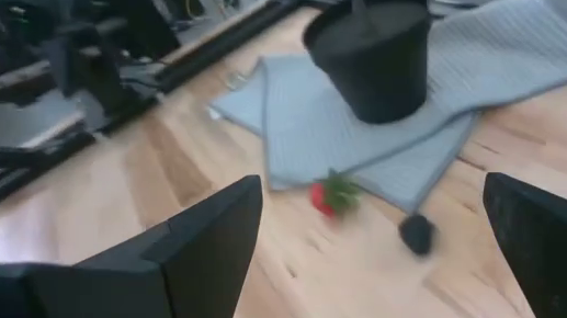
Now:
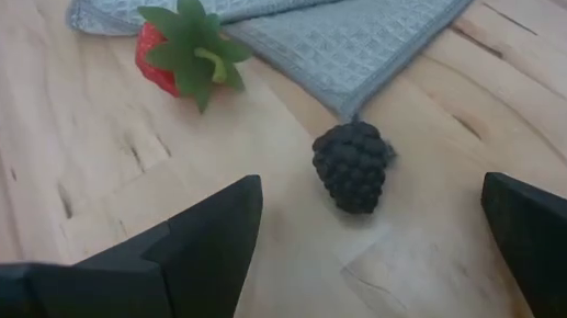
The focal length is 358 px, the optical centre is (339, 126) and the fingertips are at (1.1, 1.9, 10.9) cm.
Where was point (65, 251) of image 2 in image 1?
[298, 291]
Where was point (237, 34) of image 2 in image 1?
[349, 179]
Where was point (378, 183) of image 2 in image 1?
[429, 240]
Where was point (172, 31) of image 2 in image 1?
[328, 186]
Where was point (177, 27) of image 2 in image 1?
[329, 185]
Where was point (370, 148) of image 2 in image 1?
[422, 225]
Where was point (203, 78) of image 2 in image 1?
[341, 205]
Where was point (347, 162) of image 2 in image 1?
[414, 233]
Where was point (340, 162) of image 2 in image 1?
[411, 234]
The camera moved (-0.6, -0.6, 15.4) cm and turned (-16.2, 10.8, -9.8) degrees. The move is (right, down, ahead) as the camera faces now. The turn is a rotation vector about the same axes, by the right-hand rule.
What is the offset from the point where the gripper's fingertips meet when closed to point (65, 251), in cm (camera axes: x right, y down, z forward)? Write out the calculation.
In image 1: (298, 291)
Lens distortion: small
Without the rotation = (298, 291) rotated by (16.2, -10.8, 9.8) degrees = (215, 170)
Disparity in x = 215 - 65 = 150 px
Pixels from centre = 215 - 339 = -124 px
Depth = (focal length × move right - pixels from centre × move ahead) / disparity = (358 × (-0.6) - (-124) × 15.4) / 150 = (-214.8 - (-1909.6)) / 150 = 1694.8 / 150 = 11.3 cm
Right of the camera ≈ -8.8 cm
Down from the camera ≈ 4.0 cm
Offset = (right, down, depth) - fingertips = (-8.8, 4.0, 11.3) - (1.1, 1.9, 10.9) = (-9.9, 2.1, 0.4) cm
Would the fingertips close on that exact spot? no
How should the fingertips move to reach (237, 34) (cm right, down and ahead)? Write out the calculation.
In image 1: (349, 179)
Lens distortion: small
Without the rotation = (349, 179) rotated by (16.2, -10.8, 9.8) degrees = (280, 72)
Disparity in x = 280 - 237 = 43 px
Pixels from centre = 280 - 339 = -59 px
Depth = (focal length × move right - pixels from centre × move ahead) / disparity = (358 × (-0.6) - (-59) × 15.4) / 43 = (-214.8 - (-908.6)) / 43 = 693.8 / 43 = 16.1 cm
Right of the camera = (x - centre x) × depth / focal length = (237 - 339) × 16.1 / 358 = -4.6 cm
Down from the camera = (y - centre y) × depth / focal length = (34 - 126) × 16.1 / 358 = -4.1 cm
Offset = (right, down, depth) - fingertips = (-4.6, -4.1, 16.1) - (1.1, 1.9, 10.9) = (-5.7, -6.0, 5.2) cm
Would the fingertips close on that exact spot? no
